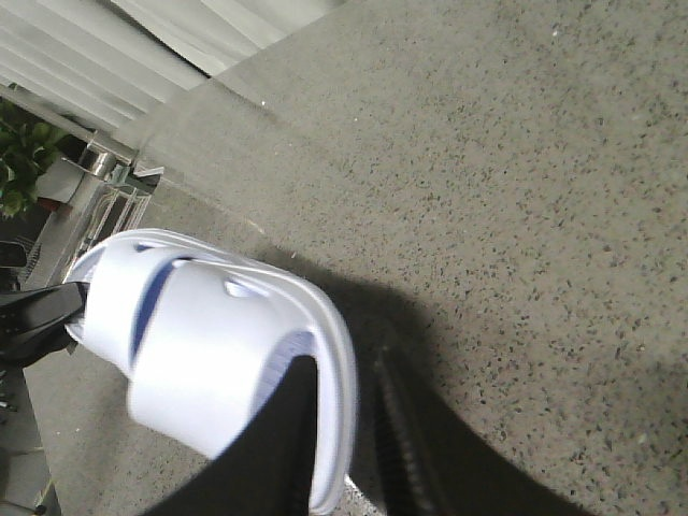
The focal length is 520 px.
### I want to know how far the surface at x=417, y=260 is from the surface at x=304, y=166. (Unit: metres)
0.211 metres

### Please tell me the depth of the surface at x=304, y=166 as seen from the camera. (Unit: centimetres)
49.4 centimetres

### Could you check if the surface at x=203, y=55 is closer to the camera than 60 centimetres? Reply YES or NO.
NO

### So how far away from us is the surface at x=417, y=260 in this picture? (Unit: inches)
12.6 inches

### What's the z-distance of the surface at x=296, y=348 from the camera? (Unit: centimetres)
25.4 centimetres

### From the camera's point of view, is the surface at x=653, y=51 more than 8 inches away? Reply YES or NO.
YES

